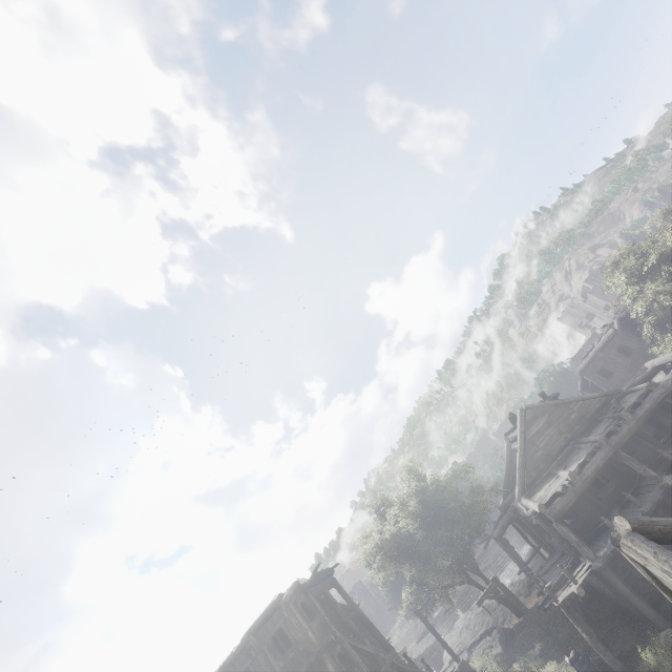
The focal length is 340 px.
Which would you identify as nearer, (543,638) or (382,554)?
(543,638)

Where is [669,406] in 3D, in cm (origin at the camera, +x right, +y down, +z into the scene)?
(1777, 378, 1791)

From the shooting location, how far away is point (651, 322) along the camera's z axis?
23.0 meters

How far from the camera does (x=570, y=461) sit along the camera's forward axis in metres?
17.5

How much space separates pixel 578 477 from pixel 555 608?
9.25m

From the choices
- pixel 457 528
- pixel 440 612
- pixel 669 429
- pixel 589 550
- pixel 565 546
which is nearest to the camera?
pixel 589 550

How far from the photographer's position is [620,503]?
1667 centimetres

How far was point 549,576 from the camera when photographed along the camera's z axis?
1772 centimetres

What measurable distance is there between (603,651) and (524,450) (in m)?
8.51

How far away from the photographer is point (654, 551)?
18.6ft

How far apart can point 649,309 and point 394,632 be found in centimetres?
8484

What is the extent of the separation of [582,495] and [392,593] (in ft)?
189

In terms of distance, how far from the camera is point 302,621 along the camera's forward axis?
16.7 meters

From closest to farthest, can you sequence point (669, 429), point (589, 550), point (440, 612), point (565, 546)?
1. point (589, 550)
2. point (565, 546)
3. point (669, 429)
4. point (440, 612)

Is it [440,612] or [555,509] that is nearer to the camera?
[555,509]

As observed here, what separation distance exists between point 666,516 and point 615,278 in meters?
15.3

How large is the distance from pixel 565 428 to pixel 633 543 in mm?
15541

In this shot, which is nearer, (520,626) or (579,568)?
(579,568)

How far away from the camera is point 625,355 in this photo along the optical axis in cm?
2545

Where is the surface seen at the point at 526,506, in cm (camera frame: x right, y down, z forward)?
(993, 889, 1752)

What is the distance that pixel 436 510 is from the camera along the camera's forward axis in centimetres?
2664

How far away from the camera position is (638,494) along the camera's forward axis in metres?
16.0

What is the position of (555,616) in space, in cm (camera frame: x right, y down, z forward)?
(1311, 1674, 2003)
